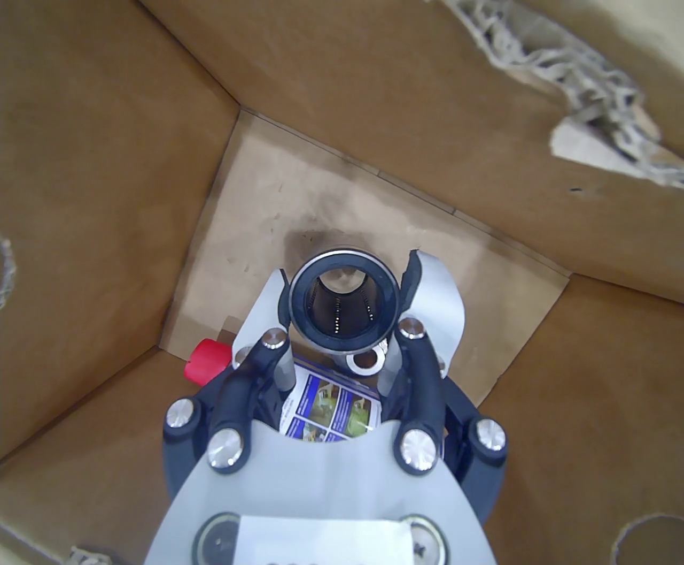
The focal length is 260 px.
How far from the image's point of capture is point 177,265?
0.655ft

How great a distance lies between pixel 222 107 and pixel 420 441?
20.3 cm

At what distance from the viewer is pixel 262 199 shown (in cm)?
19.5

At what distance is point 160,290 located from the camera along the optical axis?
19.2 cm

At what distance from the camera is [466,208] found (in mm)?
173

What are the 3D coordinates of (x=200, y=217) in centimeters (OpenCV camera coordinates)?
(-10.9, -4.2, 19.9)

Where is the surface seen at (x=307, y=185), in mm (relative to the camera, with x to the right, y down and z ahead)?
(-23, -64, 192)

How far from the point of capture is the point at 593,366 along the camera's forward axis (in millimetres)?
151

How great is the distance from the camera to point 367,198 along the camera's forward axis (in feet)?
0.63

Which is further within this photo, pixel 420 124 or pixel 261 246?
pixel 261 246

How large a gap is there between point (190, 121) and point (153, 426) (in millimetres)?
196

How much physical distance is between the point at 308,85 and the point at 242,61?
3.2 centimetres

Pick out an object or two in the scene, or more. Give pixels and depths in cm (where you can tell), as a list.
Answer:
- red-capped container (206, 363): 17.7 cm
- metal cylinder (344, 305)

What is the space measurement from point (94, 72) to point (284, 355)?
122mm

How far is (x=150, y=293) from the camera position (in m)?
0.18

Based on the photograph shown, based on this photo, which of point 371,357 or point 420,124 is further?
point 371,357

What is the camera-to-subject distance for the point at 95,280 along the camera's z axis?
12.7 centimetres

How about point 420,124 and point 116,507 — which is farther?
point 116,507
